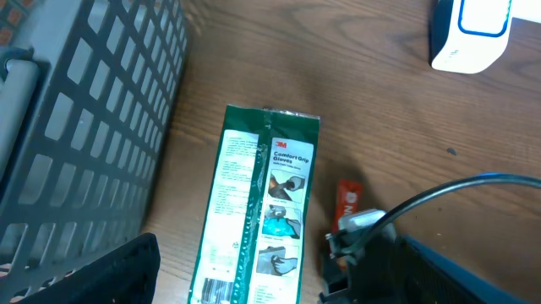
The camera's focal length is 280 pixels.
Operator: Which direction, left or right, aligns the end effector with the long green glove package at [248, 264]?
Robot: left
Operator: How far forward, along the gripper's axis, is the long green glove package from the tips of the jaws? Use centimeters. Leave out the unit.
Robot: 17.4
Operator: In the tool frame, what's the up-or-down component of the offset to the long green glove package from the tool axis? Use centimeters. Leave out the unit. Count down as positive.
Robot: 20.4
